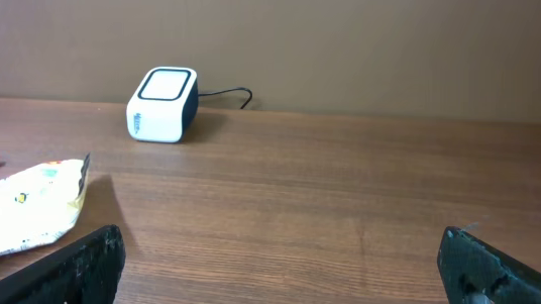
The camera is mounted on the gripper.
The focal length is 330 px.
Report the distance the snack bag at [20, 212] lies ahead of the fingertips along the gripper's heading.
About 0.172 m.

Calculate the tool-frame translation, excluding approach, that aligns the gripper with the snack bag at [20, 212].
Shift 0.250 m left and 0.137 m down.

